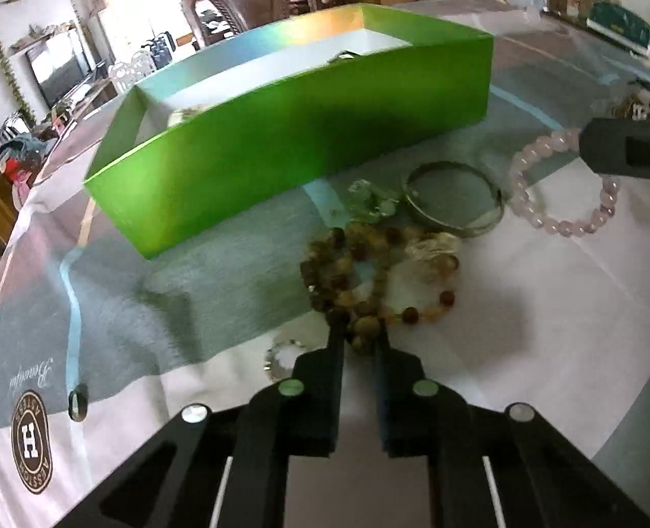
Query: in the picture how much farther away the surface at (222, 157) is than the surface at (572, 431)
Result: 0.071 m
Query: Not the pixel distance, the real one: how far is the surface at (348, 44) from the surface at (522, 241)?
Result: 0.301 m
Query: The surface at (348, 44): how much farther than the surface at (522, 241)?
Result: 0.157 m
Query: What is the direct line distance between the surface at (343, 264) and the surface at (204, 43)?
Result: 1.002 m
Query: How much farther away does the surface at (204, 43) sit than the surface at (343, 264)?
Result: 0.609 m
Query: What distance is the surface at (343, 451) from the camera at?
Result: 0.107 m
Query: Please give distance of the surface at (343, 451) from the surface at (572, 431).
Result: 0.096 m
